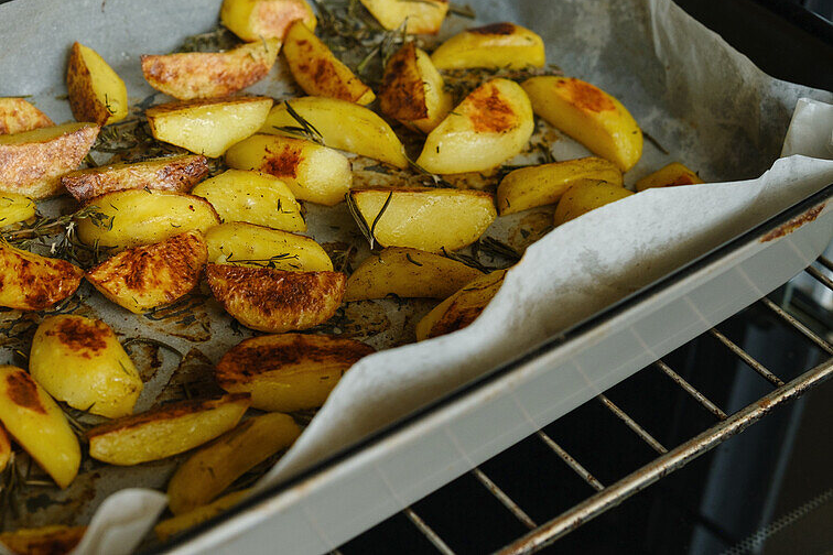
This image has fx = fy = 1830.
Prompt: I want to know how far the golden potato wedge near (165, 431) is from the camera. Use mm. Just the number.
Response: 681

